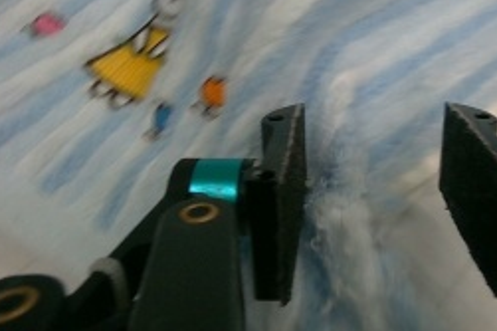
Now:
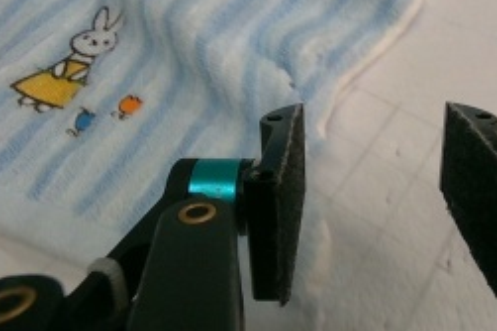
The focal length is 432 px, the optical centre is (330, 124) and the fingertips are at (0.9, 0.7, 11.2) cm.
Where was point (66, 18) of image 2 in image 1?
out of view
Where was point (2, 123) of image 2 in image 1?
[72, 119]
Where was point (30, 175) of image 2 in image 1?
[99, 193]
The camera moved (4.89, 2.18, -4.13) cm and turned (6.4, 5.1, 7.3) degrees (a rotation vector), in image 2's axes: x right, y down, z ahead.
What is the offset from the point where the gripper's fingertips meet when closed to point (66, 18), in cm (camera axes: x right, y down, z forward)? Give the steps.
Same point in image 1: out of view, so can't triangulate
Depth ≈ 19.0 cm
Right of the camera = (x − centre x) × depth ÷ focal length = (66 − 330) × 19.0 ÷ 432 = -11.6 cm
Down from the camera = (y − centre y) × depth ÷ focal length = (18 − 124) × 19.0 ÷ 432 = -4.7 cm
Offset = (right, down, depth) − fingertips = (-11.6, -4.7, 19.0) − (0.9, 0.7, 11.2) = (-12.5, -5.4, 7.8) cm
Between the fingers? no
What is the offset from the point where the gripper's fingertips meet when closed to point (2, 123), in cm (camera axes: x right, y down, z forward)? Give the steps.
Same point in image 1: (72, 119)
Lens distortion: small
Corrected for the turn = (72, 119) rotated by (-6.4, -5.1, -7.3) degrees = (19, 206)
Shift in y = 206 − 123 = 83 px
Pixels from centre = 206 − 124 = 82 px
Depth = (focal length × move down − pixels from centre × move ahead) ÷ shift = (432 × 2.18 − 82 × (-4.13)) ÷ 83 = (941.76 − (-338.66)) ÷ 83 = 1280.42 ÷ 83 = 15.4 cm
Right of the camera = (x − centre x) × depth ÷ focal length = (2 − 330) × 15.4 ÷ 432 = -11.7 cm
Down from the camera = (y − centre y) × depth ÷ focal length = (123 − 124) × 15.4 ÷ 432 = 0.0 cm
Offset = (right, down, depth) − fingertips = (-11.7, 0.0, 15.4) − (0.9, 0.7, 11.2) = (-12.6, -0.7, 4.2) cm
Between the fingers? no
